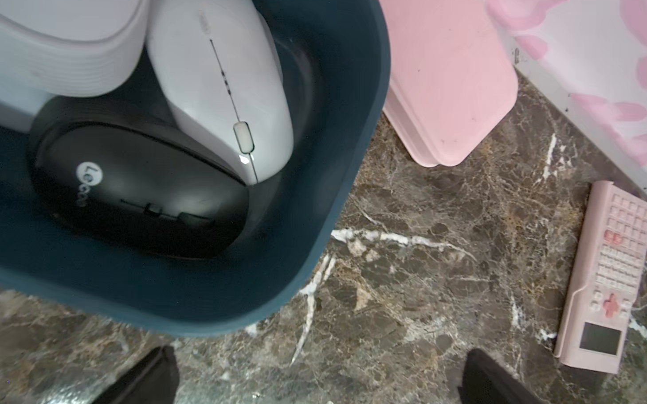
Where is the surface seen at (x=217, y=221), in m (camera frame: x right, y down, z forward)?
(-0.055, 0.009, 0.154)

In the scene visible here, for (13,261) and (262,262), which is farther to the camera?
(262,262)

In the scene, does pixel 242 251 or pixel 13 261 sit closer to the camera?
pixel 13 261

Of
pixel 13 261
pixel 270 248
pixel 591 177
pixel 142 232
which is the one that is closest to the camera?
pixel 13 261

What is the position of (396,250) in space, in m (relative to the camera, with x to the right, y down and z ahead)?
(0.053, 0.033, 0.221)

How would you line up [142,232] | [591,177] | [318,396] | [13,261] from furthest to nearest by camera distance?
[591,177] > [318,396] > [142,232] > [13,261]

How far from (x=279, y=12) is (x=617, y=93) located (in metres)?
0.290

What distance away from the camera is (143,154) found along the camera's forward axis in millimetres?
129

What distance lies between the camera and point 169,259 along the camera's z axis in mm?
157

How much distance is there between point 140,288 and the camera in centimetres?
12.7

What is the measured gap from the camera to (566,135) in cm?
27.6

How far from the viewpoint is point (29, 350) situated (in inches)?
5.92

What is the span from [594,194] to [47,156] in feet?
1.325

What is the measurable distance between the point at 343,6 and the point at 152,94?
0.378ft

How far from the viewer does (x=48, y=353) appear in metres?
0.153

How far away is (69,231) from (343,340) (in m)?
0.170

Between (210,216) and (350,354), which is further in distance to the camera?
(350,354)

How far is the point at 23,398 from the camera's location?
15.1cm

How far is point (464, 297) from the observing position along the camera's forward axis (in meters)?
0.246

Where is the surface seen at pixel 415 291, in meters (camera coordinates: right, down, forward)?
(0.069, 0.063, 0.229)

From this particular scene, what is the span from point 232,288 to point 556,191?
11.45 inches

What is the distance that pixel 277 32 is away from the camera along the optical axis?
0.183 m

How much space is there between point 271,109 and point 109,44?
74 mm
